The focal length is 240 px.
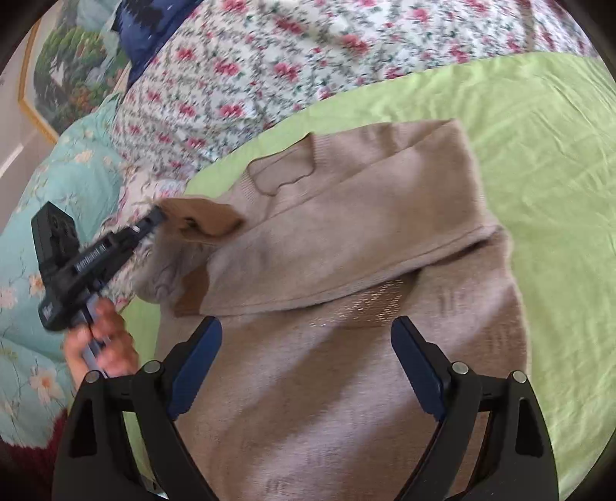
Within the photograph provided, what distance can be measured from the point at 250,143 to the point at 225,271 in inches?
12.27

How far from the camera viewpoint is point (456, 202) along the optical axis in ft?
0.551

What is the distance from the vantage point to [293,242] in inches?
10.59

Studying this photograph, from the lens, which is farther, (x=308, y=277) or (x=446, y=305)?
(x=308, y=277)

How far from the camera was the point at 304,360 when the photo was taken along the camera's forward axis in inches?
7.27

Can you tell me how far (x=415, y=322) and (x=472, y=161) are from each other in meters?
0.159

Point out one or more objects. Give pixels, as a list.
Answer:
- green sheet (539, 154)

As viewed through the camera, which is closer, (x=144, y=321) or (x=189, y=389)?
(x=189, y=389)

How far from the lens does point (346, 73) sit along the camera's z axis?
34.4cm

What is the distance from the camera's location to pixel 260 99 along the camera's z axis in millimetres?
415

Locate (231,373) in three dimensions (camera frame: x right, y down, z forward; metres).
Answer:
(-0.072, 0.118, 0.203)

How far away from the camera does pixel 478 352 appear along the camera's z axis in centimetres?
10.8

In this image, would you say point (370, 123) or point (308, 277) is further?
point (370, 123)

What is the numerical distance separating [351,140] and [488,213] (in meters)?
0.206

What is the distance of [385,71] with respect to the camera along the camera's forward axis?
0.324m

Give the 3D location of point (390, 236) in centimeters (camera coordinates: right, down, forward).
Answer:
(7.9, -1.6, 20.8)

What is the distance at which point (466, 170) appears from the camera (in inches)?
6.63

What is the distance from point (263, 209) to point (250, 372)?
0.218 meters
